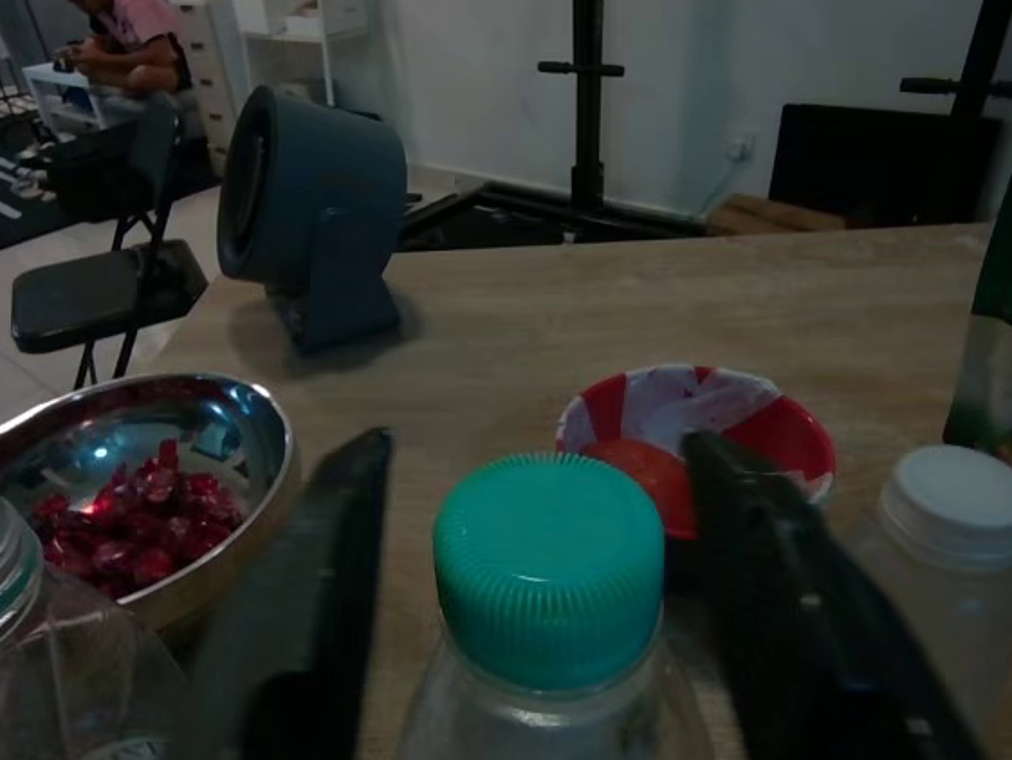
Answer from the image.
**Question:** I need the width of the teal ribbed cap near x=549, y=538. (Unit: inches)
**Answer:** 1.1 in or so.

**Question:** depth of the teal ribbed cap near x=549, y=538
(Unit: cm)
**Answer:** The camera is 9.0 cm from the teal ribbed cap near x=549, y=538.

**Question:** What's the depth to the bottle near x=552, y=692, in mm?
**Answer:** It's 89 mm away.

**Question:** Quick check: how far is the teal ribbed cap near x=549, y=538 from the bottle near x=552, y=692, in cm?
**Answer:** My estimate is 1.9 cm.

